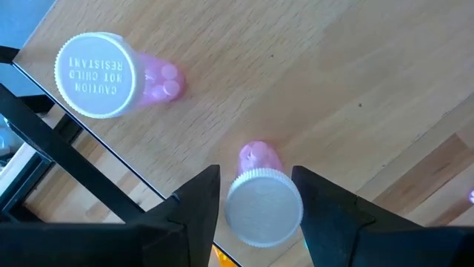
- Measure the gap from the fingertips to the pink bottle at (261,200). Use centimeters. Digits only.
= 3.2
